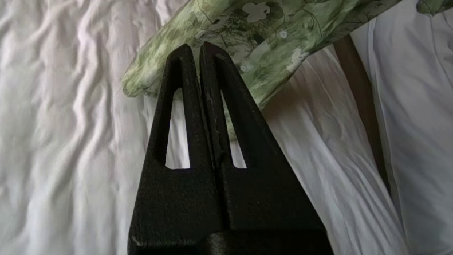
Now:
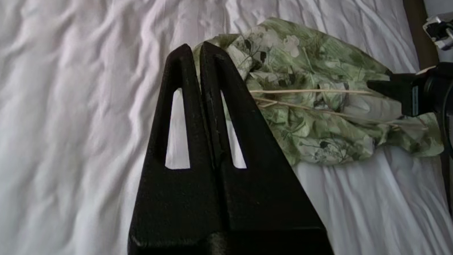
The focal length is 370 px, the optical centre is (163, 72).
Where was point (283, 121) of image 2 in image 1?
hidden
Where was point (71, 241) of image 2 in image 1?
[25, 229]
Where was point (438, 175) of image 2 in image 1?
[364, 141]
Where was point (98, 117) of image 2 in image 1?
[43, 111]
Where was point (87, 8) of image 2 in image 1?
[24, 15]
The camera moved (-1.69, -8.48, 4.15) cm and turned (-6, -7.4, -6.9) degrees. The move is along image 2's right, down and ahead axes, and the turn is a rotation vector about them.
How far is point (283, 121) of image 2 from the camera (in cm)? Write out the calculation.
In image 1: hidden, so can't triangulate
Depth by eye ~ 63.7 cm
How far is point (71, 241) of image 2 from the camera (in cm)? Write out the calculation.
In image 1: (25, 229)
Lens distortion: small
Without the rotation = (25, 229) rotated by (6, 7.4, 6.9) degrees = (67, 166)
Parallax in y = 166 - 241 = -75 px
Pixels from centre = 166 - 72 = 94 px
Depth = (focal length * move down - pixels from centre * move ahead) / parallax = (370 * (-8.48) - 94 * 4.15) / (-75) = (-3137.6 - 390.1) / (-75) = -3527.7 / (-75) = 47.0 cm
